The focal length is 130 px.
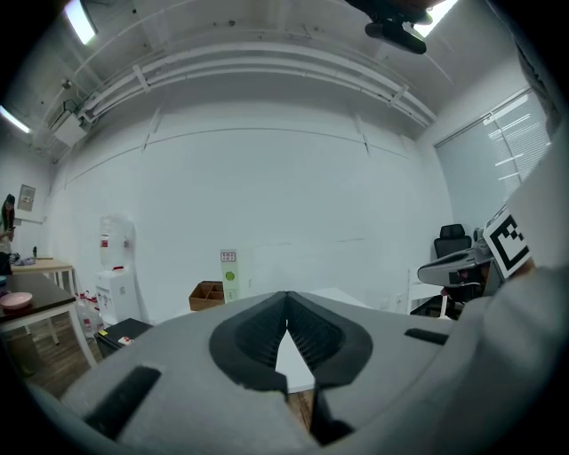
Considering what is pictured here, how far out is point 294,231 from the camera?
1.056m

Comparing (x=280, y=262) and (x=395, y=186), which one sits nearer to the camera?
(x=280, y=262)

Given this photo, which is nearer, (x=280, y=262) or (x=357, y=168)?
(x=280, y=262)

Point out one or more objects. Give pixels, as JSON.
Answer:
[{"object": "wooden box", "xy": [206, 293]}, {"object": "water dispenser", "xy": [115, 275]}]

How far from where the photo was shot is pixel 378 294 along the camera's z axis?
3.640ft

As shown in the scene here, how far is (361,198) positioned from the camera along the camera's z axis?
3.949 feet

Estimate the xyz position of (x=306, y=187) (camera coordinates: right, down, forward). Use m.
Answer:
(0.184, -0.335, 1.121)

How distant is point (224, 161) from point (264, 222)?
2.132ft

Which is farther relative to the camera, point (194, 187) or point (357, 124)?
point (357, 124)

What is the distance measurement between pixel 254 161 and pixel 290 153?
0.336 m

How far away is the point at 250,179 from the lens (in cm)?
105.3

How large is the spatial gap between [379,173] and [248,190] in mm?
1437

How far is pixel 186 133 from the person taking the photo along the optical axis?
101.4 centimetres

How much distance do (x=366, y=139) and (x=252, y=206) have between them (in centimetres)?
160.3

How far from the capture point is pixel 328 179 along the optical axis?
1.169m

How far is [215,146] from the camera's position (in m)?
1.044

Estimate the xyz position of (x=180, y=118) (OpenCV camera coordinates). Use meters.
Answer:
(-1.176, -1.218, 1.023)

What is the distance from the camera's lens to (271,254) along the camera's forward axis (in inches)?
39.54
